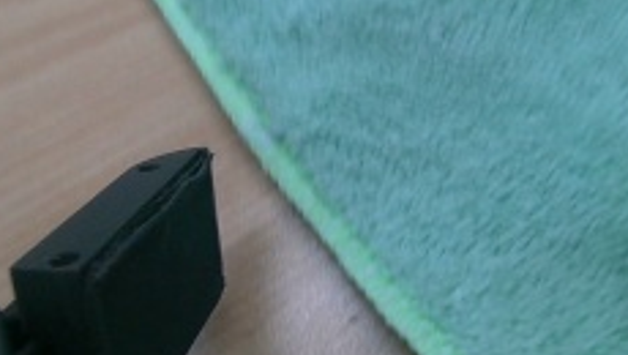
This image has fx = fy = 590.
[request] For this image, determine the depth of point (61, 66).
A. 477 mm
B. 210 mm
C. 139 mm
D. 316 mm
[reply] C
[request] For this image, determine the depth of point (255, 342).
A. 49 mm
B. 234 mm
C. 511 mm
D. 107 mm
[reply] D
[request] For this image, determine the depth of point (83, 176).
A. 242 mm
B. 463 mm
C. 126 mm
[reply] C
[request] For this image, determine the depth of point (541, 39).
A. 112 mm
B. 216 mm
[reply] A
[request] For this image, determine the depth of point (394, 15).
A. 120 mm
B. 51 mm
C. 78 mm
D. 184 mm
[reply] A
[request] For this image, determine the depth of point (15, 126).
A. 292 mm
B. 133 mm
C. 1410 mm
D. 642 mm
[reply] B
